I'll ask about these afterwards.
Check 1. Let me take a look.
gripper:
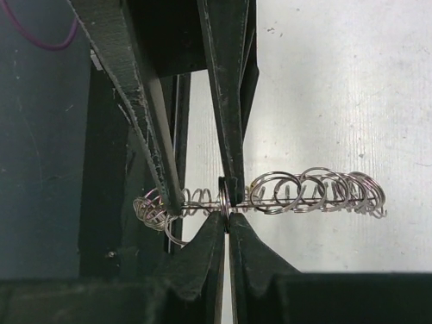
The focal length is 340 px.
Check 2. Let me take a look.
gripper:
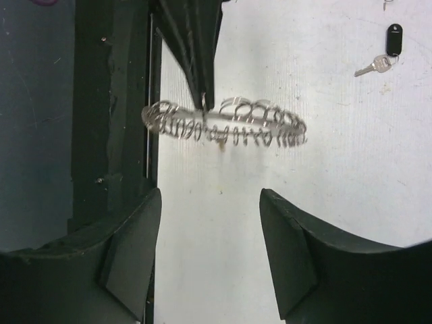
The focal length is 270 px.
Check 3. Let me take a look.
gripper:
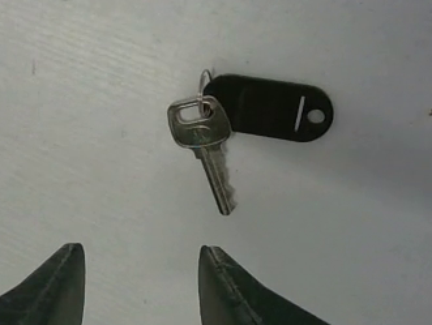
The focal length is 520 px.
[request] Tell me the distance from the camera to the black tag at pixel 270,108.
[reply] approx. 19.6 centimetres
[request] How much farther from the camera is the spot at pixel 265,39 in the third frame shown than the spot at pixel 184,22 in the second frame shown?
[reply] 4.8 centimetres
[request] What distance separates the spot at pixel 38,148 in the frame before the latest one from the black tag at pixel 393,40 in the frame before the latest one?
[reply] approx. 60.8 centimetres
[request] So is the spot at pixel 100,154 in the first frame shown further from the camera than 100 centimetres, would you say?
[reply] no
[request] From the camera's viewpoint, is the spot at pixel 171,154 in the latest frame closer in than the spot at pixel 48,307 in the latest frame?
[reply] no
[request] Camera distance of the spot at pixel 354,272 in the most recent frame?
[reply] approx. 22.3 centimetres
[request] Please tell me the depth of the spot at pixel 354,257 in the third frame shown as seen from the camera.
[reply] approx. 22.0 centimetres
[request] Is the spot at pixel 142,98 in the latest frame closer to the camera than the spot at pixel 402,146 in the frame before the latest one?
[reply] yes
